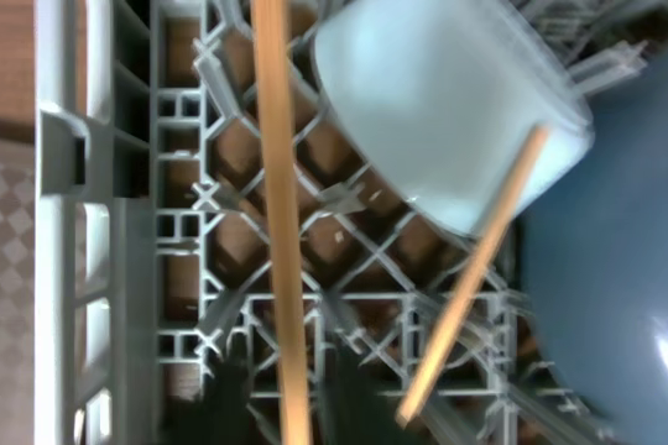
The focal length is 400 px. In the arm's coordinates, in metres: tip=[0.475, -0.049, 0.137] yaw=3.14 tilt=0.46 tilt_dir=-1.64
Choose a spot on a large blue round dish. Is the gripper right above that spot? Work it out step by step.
Large blue round dish: at (608, 273)
Spot straight below the gripper: (287, 289)
Offset right in the picture ≈ 0.126 m
Offset up in the picture ≈ 0.016 m
Picture right, in the arm's axes = (cos(yaw), sin(yaw)) = (cos(3.14), sin(3.14)) = (-1.000, 0.002)
Picture up, in the arm's axes = (-sin(yaw), cos(yaw)) = (-0.002, -1.000)
Move = offset right × picture right + offset up × picture up = 0.126 × (-1.000, 0.002) + 0.016 × (-0.002, -1.000) = (-0.126, -0.016) m
New position = tip + move = (0.475, -0.049) + (-0.126, -0.016) = (0.349, -0.065) m
Distance to move = √((-0.126)² + (-0.016)²) = 0.127 m
Lined up (within 0.02 m)? 0.127 ≥ 0.02, so no
